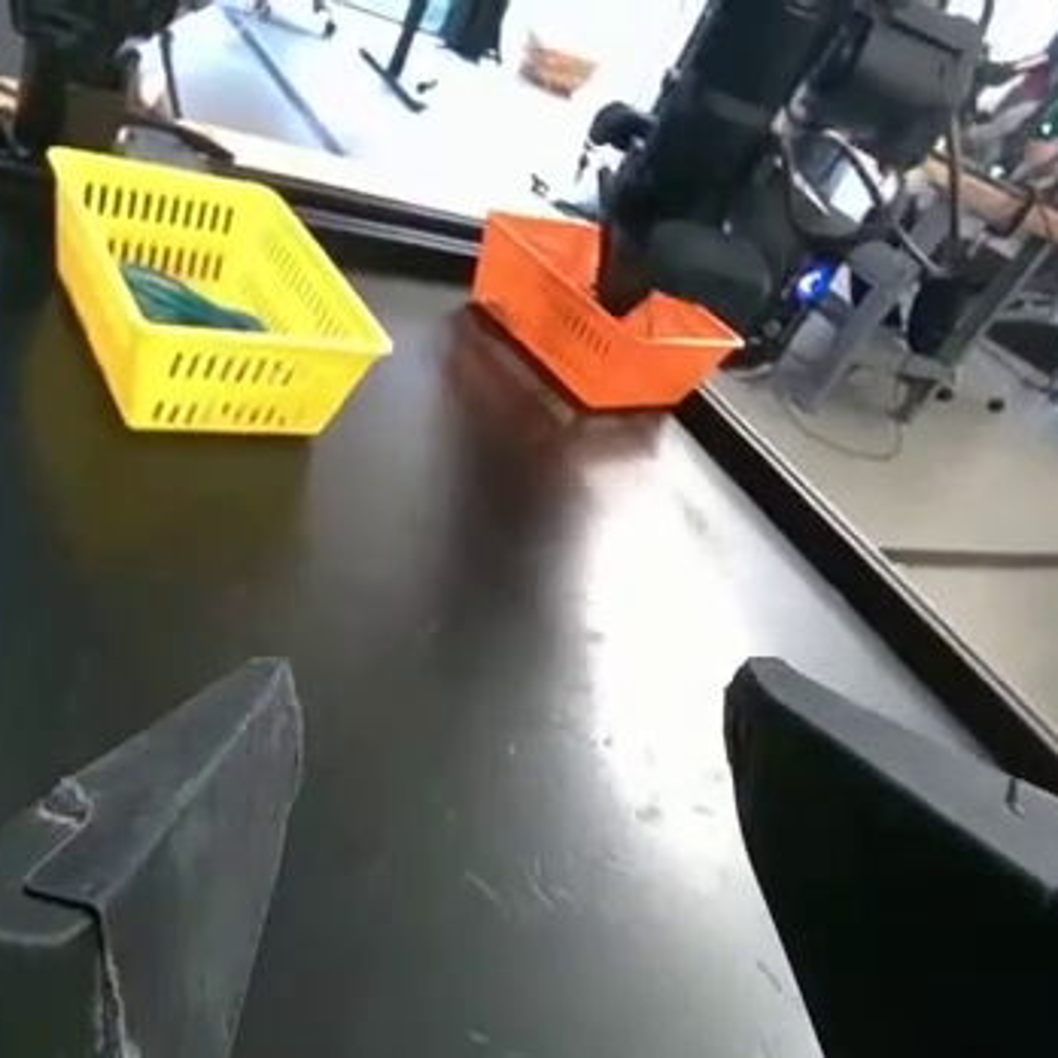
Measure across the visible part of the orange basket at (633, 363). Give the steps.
True span ≈ 16.1 cm
Opposite edges: (484, 236), (687, 390)
Span in the image = √((687 − 484)² + (390 − 236)²) = 255 px
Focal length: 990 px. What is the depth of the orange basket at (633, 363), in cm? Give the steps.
Depth = focal length × true span ÷ span in the image = 990 × 16.1 ÷ 255 = 62.5 cm
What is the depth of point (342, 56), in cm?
413.5
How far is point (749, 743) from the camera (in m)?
0.099
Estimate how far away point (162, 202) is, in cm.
49.0
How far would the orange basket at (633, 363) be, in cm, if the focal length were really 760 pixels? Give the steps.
Depth = focal length × true span ÷ span in the image = 760 × 16.1 ÷ 255 = 48.0 cm
